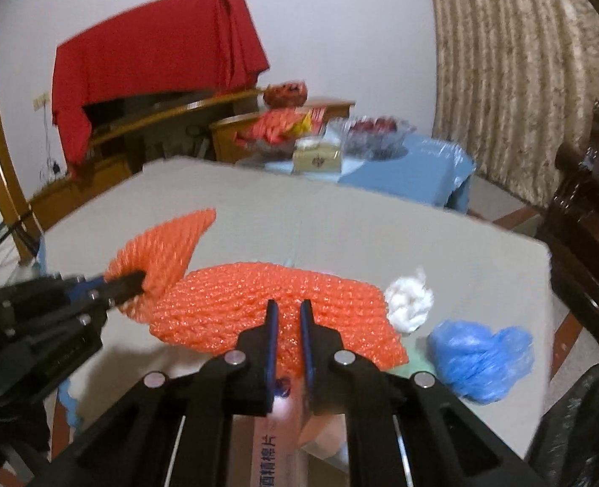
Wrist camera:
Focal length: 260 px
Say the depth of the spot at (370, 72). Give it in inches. Roughly 64.6 inches.
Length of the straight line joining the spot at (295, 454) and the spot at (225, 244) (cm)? I get 34.6 centimeters.
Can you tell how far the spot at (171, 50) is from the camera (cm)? I'd estimate 93.3 centimeters.
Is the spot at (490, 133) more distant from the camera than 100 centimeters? yes
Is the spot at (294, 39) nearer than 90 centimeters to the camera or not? no
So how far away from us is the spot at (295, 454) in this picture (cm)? The camera is 12.7 centimeters from the spot at (295, 454).
